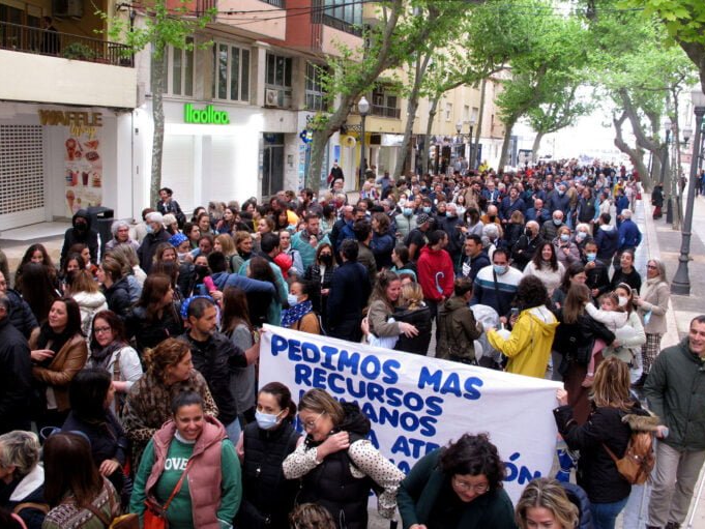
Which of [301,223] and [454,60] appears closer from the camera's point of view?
[301,223]

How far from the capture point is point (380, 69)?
21.6 meters

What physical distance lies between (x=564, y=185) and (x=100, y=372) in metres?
17.0

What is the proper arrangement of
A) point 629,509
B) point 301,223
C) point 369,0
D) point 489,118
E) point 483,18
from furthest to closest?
point 489,118 > point 483,18 > point 369,0 > point 301,223 > point 629,509

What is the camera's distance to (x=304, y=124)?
3271cm

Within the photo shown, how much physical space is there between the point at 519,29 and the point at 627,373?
3353cm

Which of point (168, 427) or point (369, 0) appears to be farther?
point (369, 0)

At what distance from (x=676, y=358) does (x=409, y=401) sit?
1.98m

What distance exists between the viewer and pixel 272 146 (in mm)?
31633

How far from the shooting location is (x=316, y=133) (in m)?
25.8

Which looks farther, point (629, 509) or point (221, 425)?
point (629, 509)

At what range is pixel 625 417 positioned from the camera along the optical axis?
15.2ft

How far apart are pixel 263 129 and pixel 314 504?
1048 inches

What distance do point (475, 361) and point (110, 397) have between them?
141 inches

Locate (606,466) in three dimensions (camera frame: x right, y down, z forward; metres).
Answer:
(1.54, 1.23, 4.69)

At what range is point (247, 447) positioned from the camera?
424 centimetres

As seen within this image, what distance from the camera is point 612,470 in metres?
4.69

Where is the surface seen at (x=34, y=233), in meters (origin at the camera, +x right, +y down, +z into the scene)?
(-7.95, -0.78, 19.47)

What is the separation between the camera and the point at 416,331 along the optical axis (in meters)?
6.76

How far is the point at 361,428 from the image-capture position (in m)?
4.12

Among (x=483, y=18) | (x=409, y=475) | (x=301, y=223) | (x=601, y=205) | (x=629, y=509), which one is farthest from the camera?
(x=483, y=18)

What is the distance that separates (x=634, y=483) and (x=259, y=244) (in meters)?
6.03

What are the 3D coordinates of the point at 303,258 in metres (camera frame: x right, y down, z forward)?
(-0.64, -0.08, 10.17)
